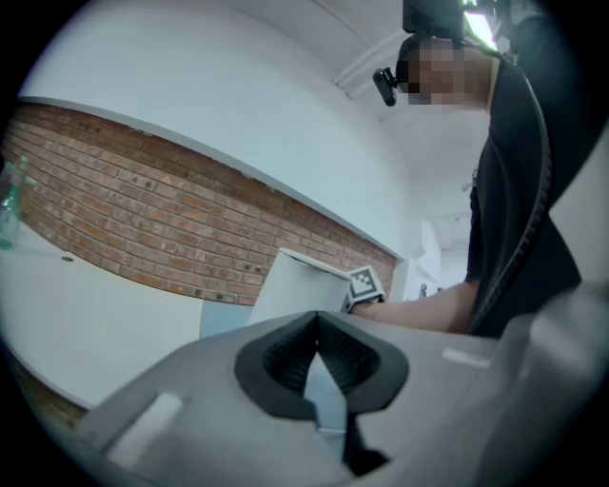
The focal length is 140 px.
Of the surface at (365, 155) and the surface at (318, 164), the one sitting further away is the surface at (365, 155).
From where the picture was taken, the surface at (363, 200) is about 1104 millimeters away.
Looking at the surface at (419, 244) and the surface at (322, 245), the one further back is the surface at (419, 244).
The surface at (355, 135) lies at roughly 1079 millimeters from the camera.
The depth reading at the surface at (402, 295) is 1610 millimeters.
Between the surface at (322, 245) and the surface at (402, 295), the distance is 1471 millimeters.
